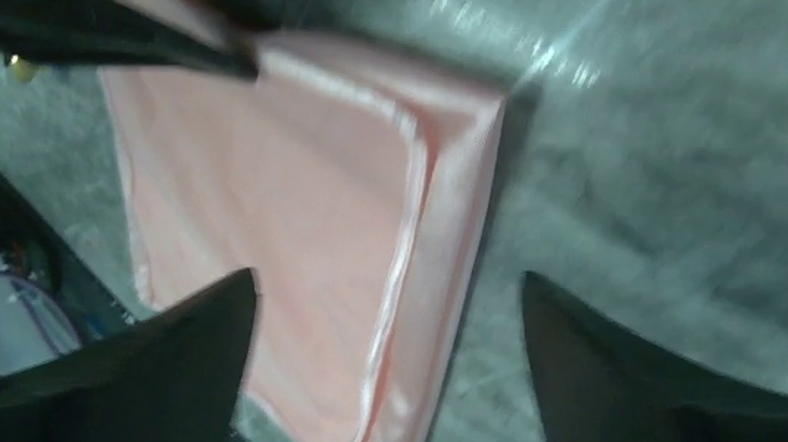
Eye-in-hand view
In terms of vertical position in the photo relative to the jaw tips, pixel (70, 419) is further down.
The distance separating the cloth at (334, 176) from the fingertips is 8.9 cm.
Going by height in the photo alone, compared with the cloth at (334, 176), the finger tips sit lower.
